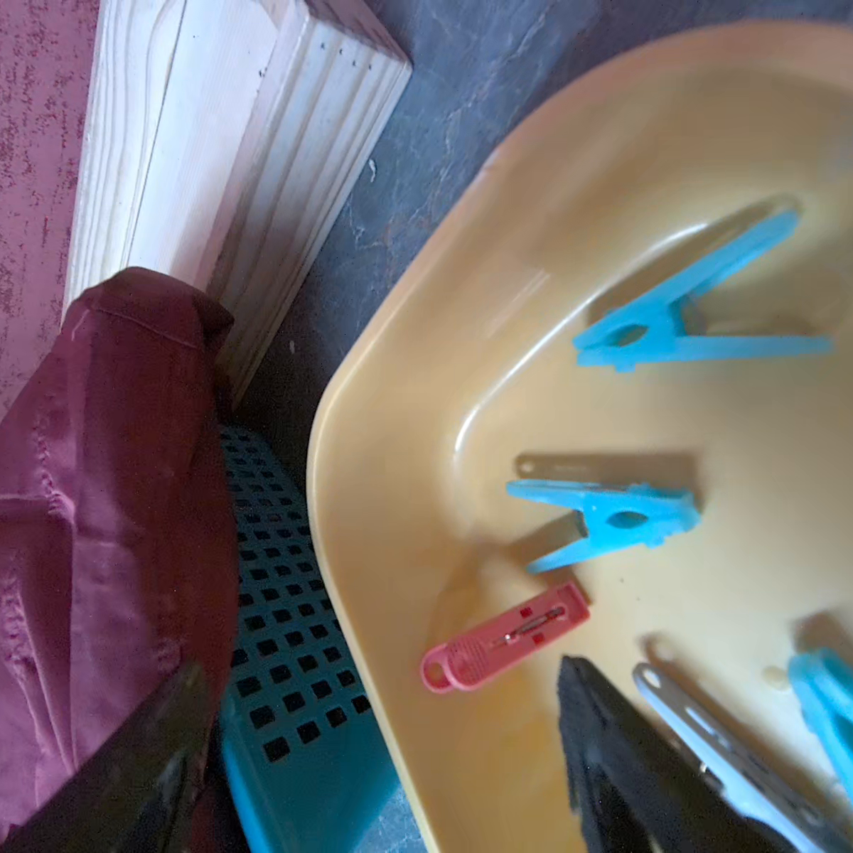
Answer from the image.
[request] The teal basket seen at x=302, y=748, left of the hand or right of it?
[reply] Left for the teal basket seen at x=302, y=748.
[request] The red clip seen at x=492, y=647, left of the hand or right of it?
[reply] Right for the red clip seen at x=492, y=647.
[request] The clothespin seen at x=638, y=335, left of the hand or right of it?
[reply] Right for the clothespin seen at x=638, y=335.
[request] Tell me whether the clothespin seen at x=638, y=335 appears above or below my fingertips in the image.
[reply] The clothespin seen at x=638, y=335 appears above the fingertips in the image.
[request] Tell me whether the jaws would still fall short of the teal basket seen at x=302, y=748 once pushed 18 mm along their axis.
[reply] Yes
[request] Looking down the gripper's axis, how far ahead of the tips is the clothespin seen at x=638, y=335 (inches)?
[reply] The clothespin seen at x=638, y=335: 2.7 in.
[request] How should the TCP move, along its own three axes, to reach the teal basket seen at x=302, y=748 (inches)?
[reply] The gripper should go 1.0 in left, 3.1 in down and 1.4 in forward.
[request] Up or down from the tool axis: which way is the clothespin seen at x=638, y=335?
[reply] To aim directly at the clothespin seen at x=638, y=335, the end effector must shift, in its own frame, up.
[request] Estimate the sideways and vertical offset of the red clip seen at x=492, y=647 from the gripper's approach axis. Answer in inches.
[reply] Aligning the claw with the red clip seen at x=492, y=647 in the gripper frame takes 1.3 in right and 1.2 in down.
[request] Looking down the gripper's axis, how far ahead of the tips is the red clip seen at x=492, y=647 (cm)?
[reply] That'd be 3.4 cm.
